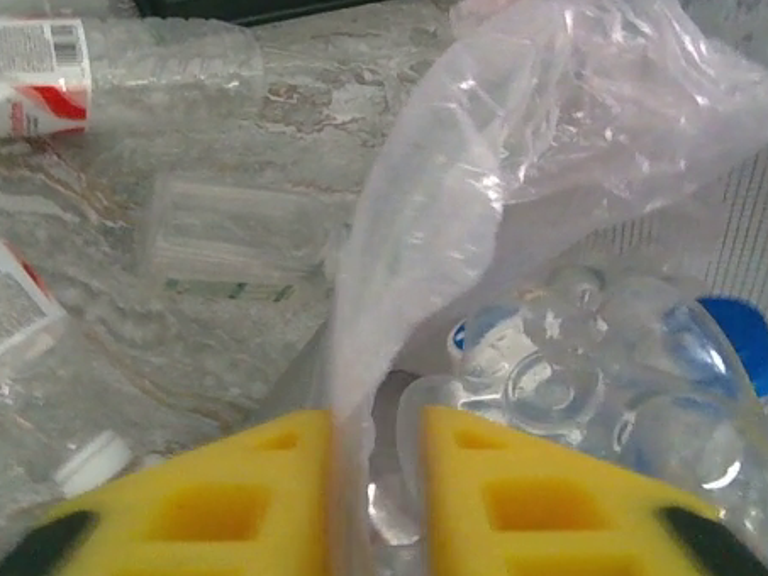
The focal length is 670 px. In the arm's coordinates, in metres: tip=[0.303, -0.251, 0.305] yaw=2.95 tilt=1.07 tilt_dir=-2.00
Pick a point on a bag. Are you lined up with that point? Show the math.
Bag: at (560, 75)
Where the gripper would land, going straight down: (373, 444)
Offset right in the picture ≈ 0.042 m
Offset up in the picture ≈ 0.078 m
Picture right, in the arm's axes = (cos(yaw), sin(yaw)) = (cos(2.95), sin(2.95)) = (-0.982, 0.190)
Picture up, in the arm's axes = (-sin(yaw), cos(yaw)) = (-0.190, -0.982)
Move = offset right × picture right + offset up × picture up = 0.042 × (-0.982, 0.190) + 0.078 × (-0.190, -0.982) = (-0.056, -0.069) m
Target = tip + move = (0.303, -0.251) + (-0.056, -0.069) = (0.247, -0.320) m
Distance to move = √((-0.056)² + (-0.069)²) = 0.089 m
Lined up (within 0.02 m)? 0.089 ≥ 0.02, so no
